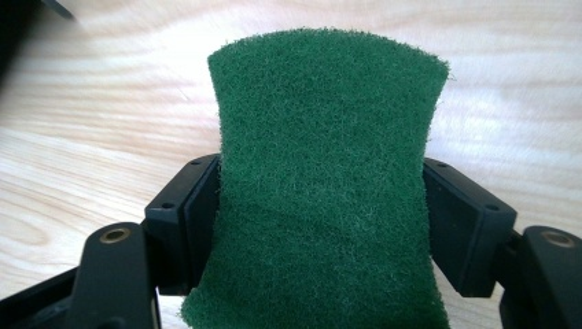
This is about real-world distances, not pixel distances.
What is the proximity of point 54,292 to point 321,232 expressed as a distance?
60mm

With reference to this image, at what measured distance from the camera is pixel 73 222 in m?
0.139

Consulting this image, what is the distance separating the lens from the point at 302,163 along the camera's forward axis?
83 mm

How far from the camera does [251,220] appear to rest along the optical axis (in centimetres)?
8.2

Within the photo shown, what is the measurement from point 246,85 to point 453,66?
97 mm

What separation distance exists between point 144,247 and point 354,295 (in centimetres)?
5.2

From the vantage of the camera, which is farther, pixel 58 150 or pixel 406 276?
pixel 58 150

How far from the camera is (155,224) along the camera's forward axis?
67 mm

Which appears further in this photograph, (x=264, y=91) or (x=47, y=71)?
(x=47, y=71)

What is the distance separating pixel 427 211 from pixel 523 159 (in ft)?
0.220

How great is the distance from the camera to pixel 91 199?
0.140 metres

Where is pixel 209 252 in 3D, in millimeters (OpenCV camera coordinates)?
(-23, 25, 84)

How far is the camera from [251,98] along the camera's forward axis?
0.280 feet

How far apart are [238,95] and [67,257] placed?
0.118 meters

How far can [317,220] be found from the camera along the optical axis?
0.263 ft

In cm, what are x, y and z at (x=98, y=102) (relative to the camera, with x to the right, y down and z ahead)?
(-9.6, -3.1, 14.8)

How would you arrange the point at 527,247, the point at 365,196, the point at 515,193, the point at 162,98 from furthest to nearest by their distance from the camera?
1. the point at 162,98
2. the point at 515,193
3. the point at 365,196
4. the point at 527,247

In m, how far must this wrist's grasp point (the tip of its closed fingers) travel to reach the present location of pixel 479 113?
0.078

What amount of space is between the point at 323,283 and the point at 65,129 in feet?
0.484

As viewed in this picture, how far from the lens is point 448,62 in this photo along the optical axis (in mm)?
131

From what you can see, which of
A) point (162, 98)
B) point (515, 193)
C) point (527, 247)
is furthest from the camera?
point (162, 98)

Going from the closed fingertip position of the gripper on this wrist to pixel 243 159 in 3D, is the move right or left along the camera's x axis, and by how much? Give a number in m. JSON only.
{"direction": "left", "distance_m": 0.022}

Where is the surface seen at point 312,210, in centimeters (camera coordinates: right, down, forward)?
(0.6, 1.2, 8.0)

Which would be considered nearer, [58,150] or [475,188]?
[475,188]

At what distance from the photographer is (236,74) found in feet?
0.284

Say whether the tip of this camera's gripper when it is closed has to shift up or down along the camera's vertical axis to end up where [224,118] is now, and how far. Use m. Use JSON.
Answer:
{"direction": "up", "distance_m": 0.020}

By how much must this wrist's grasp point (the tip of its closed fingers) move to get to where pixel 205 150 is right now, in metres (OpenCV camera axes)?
(-0.048, -0.013, 0.025)
